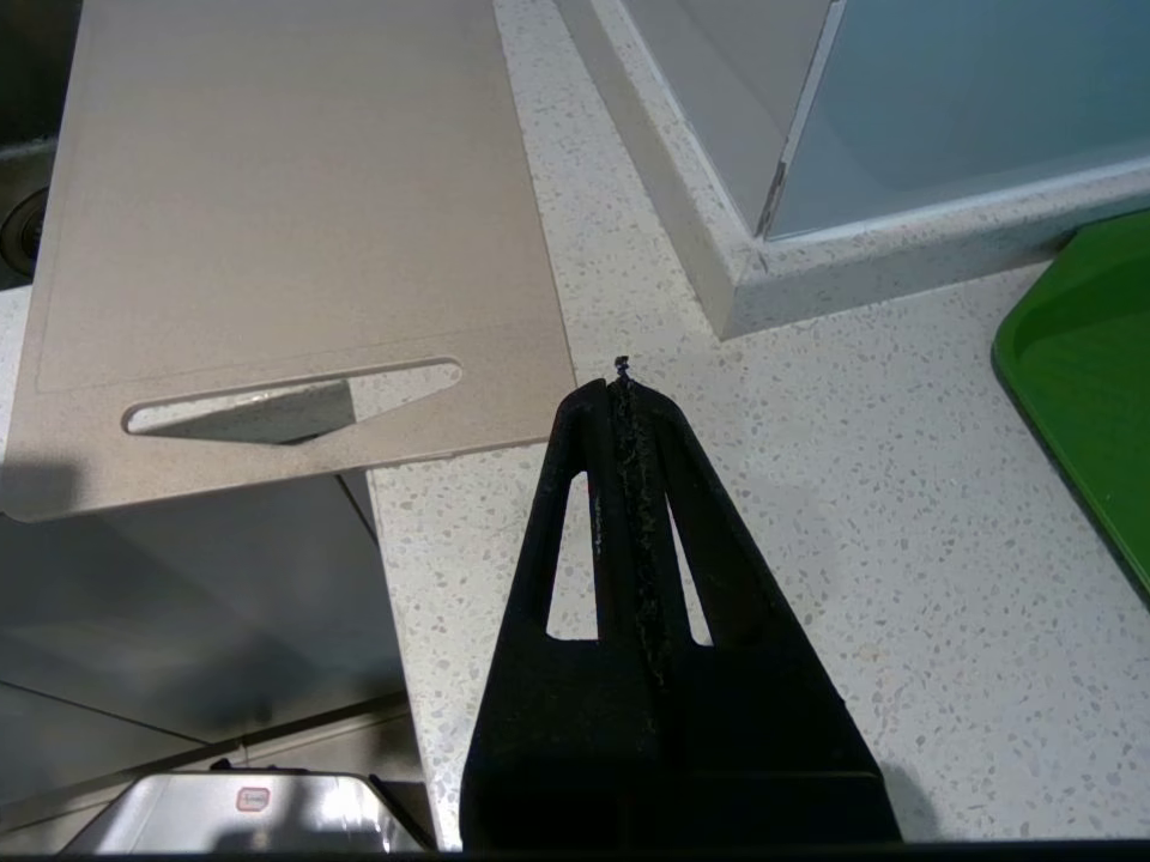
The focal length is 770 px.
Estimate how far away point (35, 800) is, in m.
1.078
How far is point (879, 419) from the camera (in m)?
0.336
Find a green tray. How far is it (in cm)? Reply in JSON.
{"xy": [1149, 345], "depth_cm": 35.2}
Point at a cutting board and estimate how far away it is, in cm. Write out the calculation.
Location: (292, 241)
Endpoints: (38, 264), (531, 186)
Apparent span = sqrt((531 - 38)^2 + (264 - 186)^2) = 499 px
Actual span: about 26.7 cm
Depth = focal length * actual span / apparent span = 770 * 26.7 / 499 = 41.2 cm
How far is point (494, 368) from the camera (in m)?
0.357
